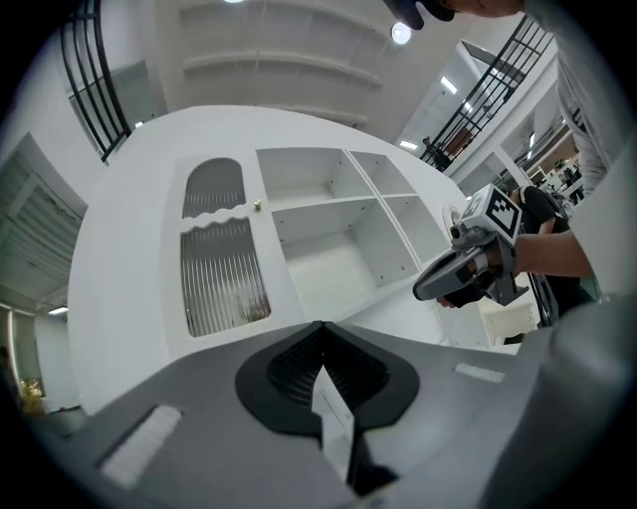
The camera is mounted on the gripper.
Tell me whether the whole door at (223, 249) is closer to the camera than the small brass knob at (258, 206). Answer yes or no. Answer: Yes.
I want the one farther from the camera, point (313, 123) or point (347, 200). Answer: point (313, 123)
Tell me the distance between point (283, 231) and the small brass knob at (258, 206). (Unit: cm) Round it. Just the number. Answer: 15
